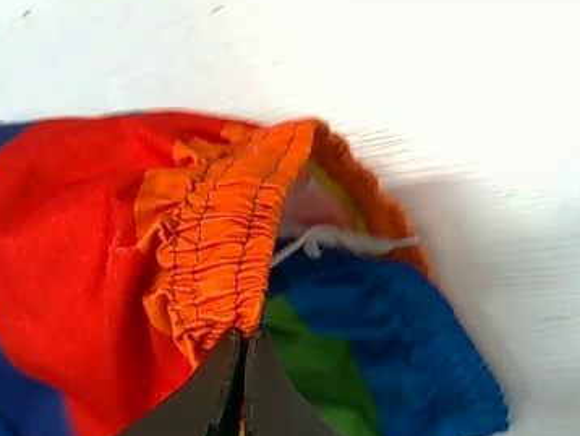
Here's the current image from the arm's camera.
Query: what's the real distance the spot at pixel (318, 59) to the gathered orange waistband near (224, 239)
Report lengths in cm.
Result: Somewhere around 20.2 cm.
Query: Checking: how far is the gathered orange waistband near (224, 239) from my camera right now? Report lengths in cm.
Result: It's 16.1 cm away.
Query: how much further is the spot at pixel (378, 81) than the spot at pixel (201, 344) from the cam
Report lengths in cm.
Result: Around 17.6 cm deeper.
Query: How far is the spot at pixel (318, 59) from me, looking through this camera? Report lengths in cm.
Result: It's about 34.0 cm away.
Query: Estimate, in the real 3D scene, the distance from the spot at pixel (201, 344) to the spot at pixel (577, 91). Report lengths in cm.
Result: I get 21.9 cm.
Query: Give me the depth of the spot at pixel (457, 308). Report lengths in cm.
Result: Roughly 31.1 cm from the viewpoint.
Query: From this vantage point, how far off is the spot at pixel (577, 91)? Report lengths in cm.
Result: I'd estimate 28.8 cm.
